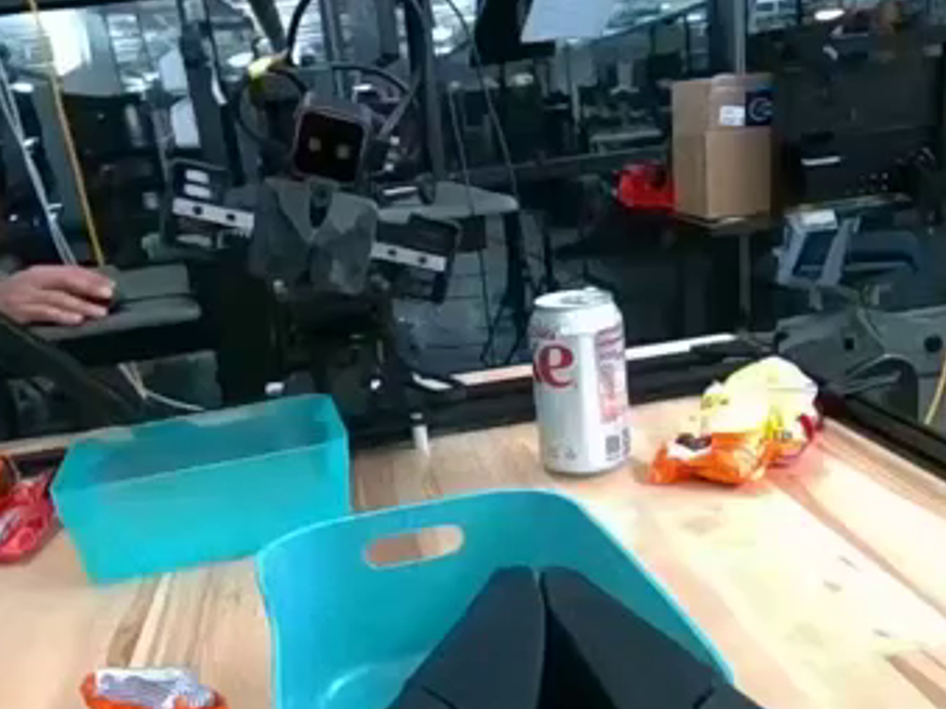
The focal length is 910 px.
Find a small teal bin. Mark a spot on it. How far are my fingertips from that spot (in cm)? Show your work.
Where the fingertips would meet: pixel (548, 604), depth ≈ 10.9 cm
Small teal bin: pixel (185, 489), depth ≈ 56.3 cm
Ahead = object depth - fingertip depth = 56.3 - 10.9 = 45.4 cm
Right of the fingertips ≈ -18.2 cm
Down from the fingertips ≈ 0.7 cm
Total distance = sqrt(ahead^2 + right^2 + down^2) = sqrt(45.4^2 + (-18.2)^2 + 0.7^2) = 48.9 cm
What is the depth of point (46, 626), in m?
0.52
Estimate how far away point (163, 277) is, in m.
1.31
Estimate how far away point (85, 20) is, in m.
3.18
